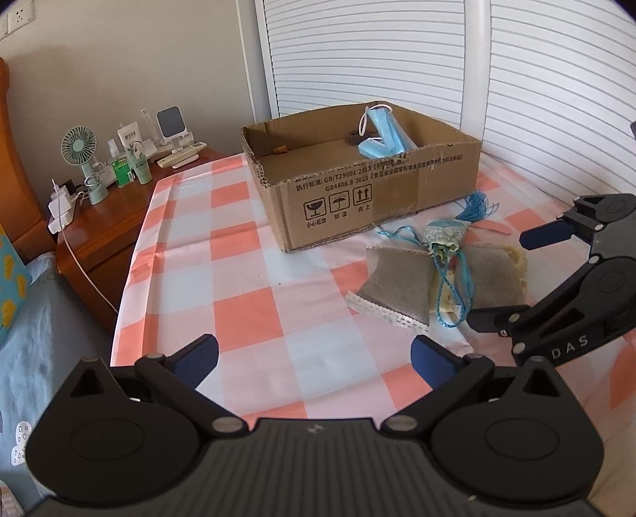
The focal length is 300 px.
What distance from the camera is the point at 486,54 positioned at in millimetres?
352

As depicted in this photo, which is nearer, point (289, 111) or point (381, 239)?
point (381, 239)

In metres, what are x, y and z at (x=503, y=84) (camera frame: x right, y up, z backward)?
(0.333, 0.322, -0.367)

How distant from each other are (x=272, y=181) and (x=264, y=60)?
31.11 inches

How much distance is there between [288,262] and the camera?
11.32 inches

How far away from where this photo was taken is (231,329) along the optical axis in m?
0.236

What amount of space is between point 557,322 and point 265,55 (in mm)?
1112

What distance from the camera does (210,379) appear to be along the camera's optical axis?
0.202 meters

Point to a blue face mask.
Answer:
(381, 135)

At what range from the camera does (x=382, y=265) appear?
9.44 inches

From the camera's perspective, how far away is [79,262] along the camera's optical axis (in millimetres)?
465

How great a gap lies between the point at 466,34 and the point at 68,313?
92.0 cm

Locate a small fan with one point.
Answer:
[80,146]

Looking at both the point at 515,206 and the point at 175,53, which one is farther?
the point at 175,53

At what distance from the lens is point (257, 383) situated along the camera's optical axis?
19.9cm

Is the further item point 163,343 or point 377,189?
point 377,189

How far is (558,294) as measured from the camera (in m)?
0.120

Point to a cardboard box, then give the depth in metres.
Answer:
(373, 198), 0.284 metres

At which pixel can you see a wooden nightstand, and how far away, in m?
[103,226], 0.508 m

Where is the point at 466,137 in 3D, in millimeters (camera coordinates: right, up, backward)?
(185, 158, -301)

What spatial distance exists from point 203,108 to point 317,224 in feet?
2.826
